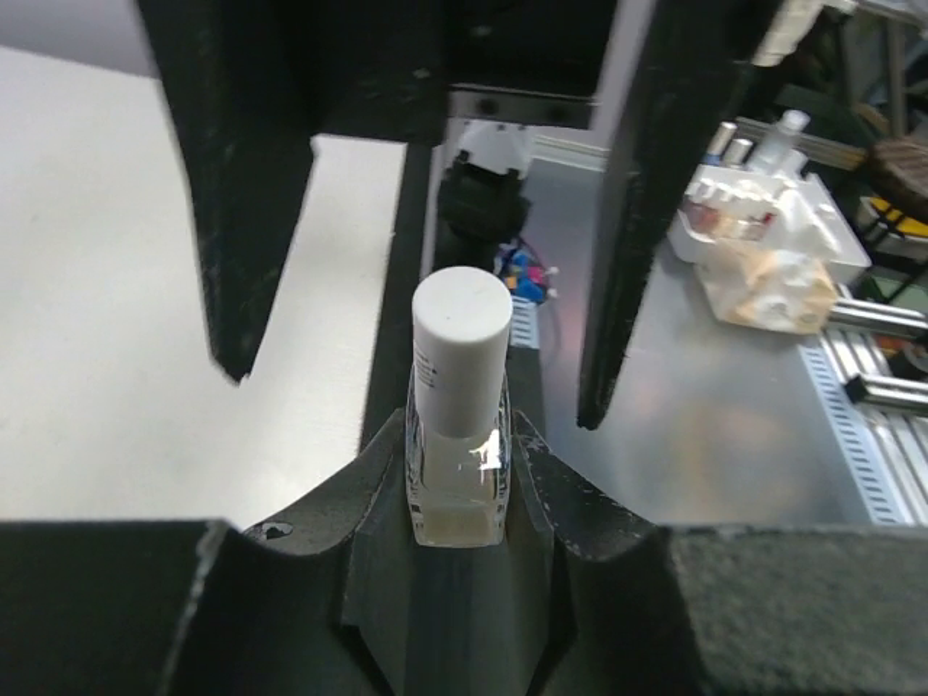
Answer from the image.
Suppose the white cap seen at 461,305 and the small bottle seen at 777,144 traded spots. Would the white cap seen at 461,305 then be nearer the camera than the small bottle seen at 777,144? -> no
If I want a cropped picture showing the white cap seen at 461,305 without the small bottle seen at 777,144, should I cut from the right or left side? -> right
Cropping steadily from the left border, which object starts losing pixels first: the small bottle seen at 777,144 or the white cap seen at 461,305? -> the white cap
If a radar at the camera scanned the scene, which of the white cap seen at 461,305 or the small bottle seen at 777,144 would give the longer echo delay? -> the small bottle
